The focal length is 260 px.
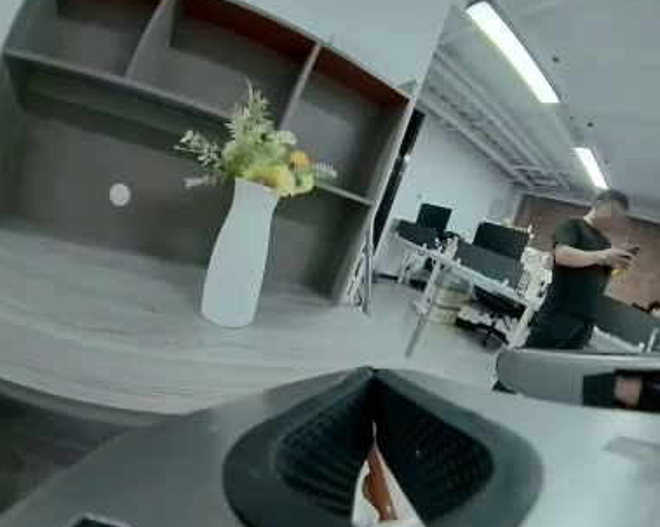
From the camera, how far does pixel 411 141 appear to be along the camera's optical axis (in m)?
3.668

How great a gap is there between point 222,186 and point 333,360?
1.508 ft

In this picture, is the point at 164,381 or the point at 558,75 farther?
the point at 558,75

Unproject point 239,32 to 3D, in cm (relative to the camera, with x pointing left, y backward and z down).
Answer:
(22.1, -45.4, -51.2)

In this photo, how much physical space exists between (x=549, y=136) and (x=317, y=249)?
402.2cm

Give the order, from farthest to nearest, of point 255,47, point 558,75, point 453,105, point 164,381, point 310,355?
point 453,105 > point 558,75 > point 255,47 > point 310,355 > point 164,381

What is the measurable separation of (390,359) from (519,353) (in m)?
0.388

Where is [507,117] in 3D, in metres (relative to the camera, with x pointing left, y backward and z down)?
(-2.317, -2.664, -1.920)

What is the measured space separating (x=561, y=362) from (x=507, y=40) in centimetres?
222.3

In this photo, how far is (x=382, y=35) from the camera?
0.567 metres

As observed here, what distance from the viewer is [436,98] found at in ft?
10.307

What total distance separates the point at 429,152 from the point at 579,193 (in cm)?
299.6

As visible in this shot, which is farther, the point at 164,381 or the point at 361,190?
the point at 361,190

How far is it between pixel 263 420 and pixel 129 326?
38.1 cm

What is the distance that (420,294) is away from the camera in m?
3.999

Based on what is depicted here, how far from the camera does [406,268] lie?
431.1 centimetres

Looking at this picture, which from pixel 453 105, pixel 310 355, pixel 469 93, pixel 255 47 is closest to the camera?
pixel 310 355

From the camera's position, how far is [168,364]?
11.94 inches

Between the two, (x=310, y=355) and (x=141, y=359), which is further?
(x=310, y=355)

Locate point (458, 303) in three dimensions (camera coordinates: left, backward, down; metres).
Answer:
(-1.576, -2.995, 0.520)

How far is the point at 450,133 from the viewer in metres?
3.749

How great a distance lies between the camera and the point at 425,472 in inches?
2.69

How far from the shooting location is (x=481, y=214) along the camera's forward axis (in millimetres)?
4423
